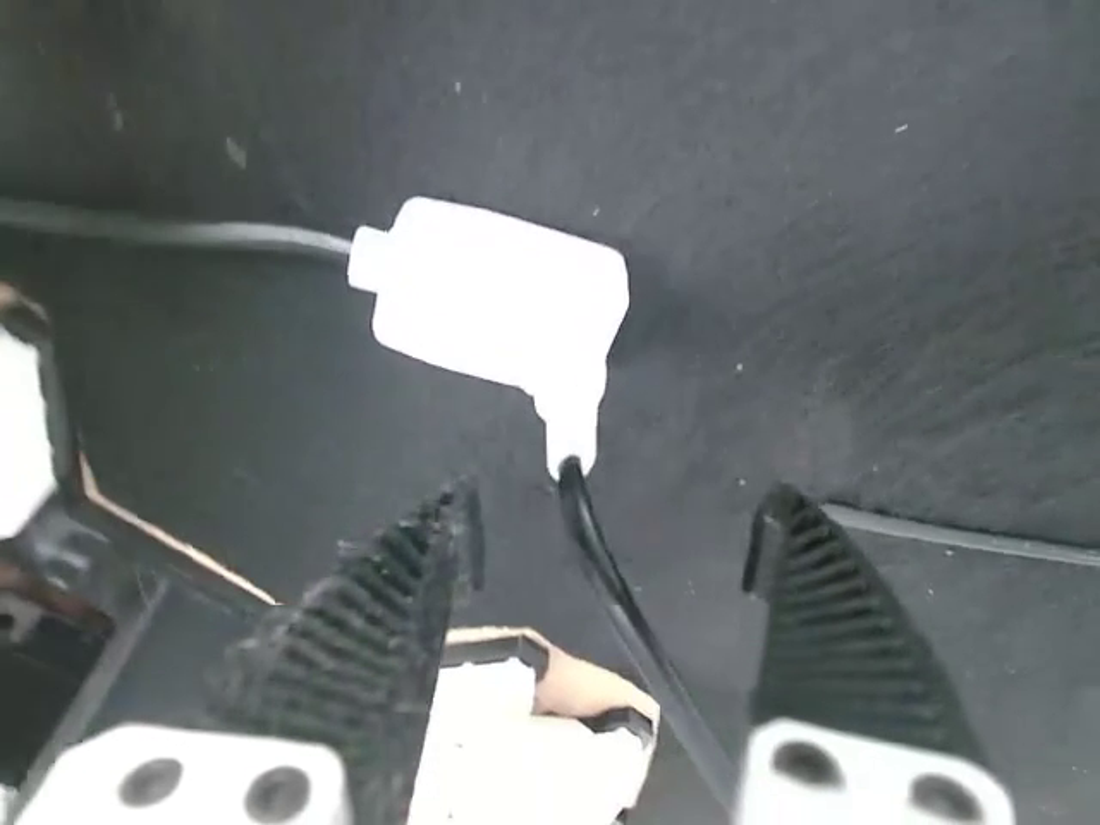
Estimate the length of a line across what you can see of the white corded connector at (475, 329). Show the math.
Physical span ≈ 5.0 cm
Edges: (375, 299), (607, 370)
Span in pixels = √((607 − 375)² + (370 − 299)²) = 243 px
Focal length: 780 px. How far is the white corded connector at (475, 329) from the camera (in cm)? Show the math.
Distance = focal length × physical span ÷ span in pixels = 780 × 5.0 ÷ 243 = 16.0 cm
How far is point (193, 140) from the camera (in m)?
0.16
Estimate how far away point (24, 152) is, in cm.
16.2
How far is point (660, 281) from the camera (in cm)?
17.1
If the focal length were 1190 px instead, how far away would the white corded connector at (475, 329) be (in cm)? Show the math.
Distance = focal length × physical span ÷ span in pixels = 1190 × 5.0 ÷ 243 = 24.5 cm
